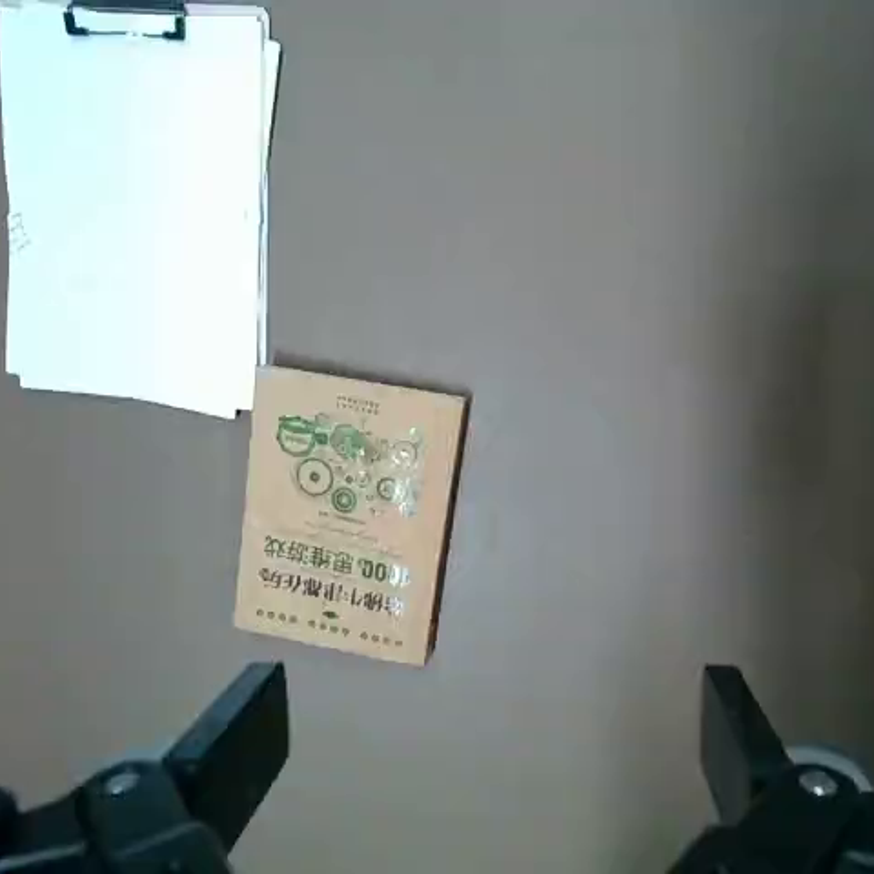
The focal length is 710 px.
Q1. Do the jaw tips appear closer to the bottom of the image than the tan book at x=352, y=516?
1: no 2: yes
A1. 2

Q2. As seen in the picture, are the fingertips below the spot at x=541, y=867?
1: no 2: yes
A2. 1

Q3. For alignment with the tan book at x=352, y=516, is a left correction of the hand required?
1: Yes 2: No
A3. 1

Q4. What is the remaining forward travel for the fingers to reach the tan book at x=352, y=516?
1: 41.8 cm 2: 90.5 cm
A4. 1

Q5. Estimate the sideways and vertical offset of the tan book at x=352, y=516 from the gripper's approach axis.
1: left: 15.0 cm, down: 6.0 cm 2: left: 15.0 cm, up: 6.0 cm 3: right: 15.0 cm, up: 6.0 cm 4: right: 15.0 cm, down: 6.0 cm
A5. 1

